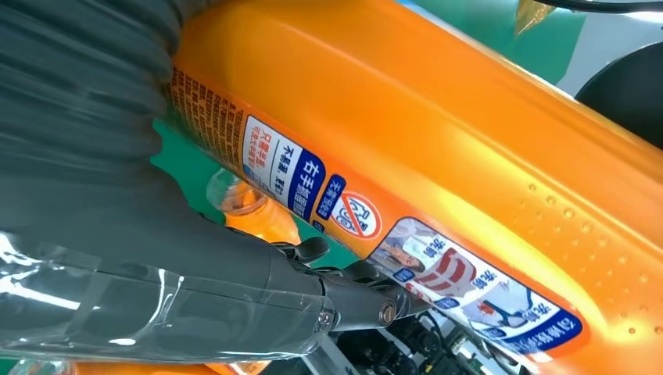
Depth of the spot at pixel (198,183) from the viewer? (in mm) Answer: 311 millimeters.
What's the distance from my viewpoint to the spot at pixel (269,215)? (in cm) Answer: 31.3 centimeters.
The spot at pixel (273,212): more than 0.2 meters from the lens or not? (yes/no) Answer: Yes.
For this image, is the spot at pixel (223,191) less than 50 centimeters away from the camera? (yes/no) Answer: Yes.
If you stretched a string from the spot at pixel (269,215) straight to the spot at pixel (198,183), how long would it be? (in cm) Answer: 7.2 centimeters.
